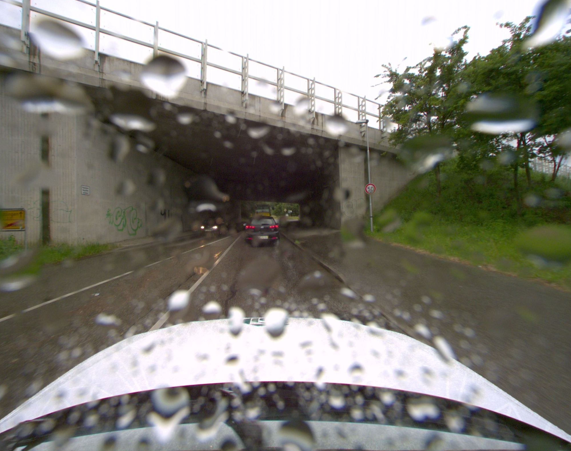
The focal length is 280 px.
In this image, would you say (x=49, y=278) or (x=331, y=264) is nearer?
(x=331, y=264)

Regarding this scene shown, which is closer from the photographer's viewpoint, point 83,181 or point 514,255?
point 514,255

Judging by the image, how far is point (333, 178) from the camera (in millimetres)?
24349

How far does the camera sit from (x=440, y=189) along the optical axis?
868 inches

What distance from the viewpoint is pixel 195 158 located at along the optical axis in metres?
24.7

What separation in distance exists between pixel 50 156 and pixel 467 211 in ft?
74.5

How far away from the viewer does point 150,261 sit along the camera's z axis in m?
9.16

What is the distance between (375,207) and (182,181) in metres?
17.7

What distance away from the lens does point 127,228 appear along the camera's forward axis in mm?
16379

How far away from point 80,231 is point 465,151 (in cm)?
2056

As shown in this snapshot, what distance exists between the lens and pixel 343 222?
21764mm

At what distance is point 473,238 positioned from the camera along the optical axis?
427 inches

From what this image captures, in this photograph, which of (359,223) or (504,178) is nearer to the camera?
(359,223)

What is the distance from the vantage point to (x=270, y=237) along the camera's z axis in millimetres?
12809

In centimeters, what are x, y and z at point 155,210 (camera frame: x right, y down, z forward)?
(-985, -111, 2009)

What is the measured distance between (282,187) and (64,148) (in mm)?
36565

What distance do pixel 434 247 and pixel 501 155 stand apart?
9.45m

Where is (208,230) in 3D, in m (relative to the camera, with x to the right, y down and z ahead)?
(-6.09, 0.40, 21.46)

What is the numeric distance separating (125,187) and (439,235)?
16.7 meters

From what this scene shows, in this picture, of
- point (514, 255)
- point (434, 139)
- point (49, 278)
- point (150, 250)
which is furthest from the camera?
point (434, 139)

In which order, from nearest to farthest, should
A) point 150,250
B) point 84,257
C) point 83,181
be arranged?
point 84,257 < point 150,250 < point 83,181

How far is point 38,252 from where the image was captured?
8.53 m

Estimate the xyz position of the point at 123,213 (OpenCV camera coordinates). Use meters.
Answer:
(-9.76, -0.73, 15.83)
